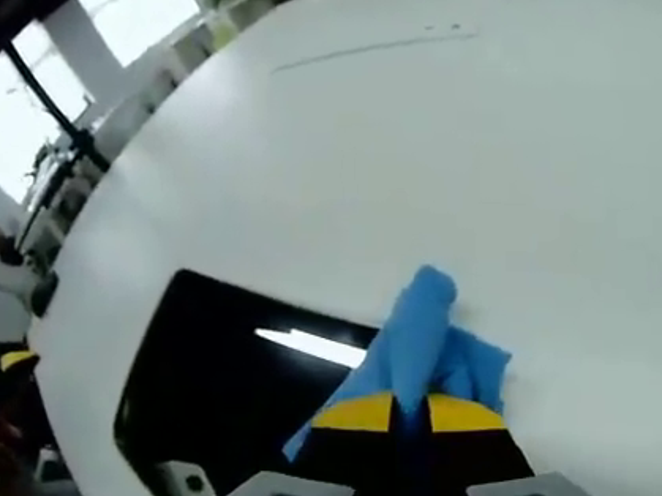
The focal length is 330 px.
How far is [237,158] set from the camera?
0.321m

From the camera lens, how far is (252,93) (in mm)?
422

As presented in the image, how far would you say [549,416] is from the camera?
3.95 inches

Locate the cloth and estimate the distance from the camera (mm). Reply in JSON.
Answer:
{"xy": [414, 340], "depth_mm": 109}

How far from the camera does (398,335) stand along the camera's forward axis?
11.4 cm

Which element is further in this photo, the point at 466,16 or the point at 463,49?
the point at 466,16

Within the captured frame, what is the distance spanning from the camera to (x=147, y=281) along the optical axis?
0.923ft

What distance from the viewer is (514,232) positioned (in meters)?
0.151

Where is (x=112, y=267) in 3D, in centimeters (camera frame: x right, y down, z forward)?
(-26.7, 2.4, 34.2)

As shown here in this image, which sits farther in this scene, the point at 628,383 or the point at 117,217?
the point at 117,217

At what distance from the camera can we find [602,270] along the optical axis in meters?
0.118

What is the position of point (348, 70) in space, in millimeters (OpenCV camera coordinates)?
(12, -197, 334)

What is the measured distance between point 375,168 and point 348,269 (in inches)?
3.07

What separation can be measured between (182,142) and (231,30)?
355.3 centimetres

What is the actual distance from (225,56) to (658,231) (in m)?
0.873

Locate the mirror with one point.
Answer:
[217, 394]

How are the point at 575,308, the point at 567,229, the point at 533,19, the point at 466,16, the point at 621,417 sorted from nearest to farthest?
1. the point at 621,417
2. the point at 575,308
3. the point at 567,229
4. the point at 533,19
5. the point at 466,16

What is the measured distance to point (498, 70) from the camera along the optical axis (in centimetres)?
23.0

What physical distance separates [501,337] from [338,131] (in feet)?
0.674
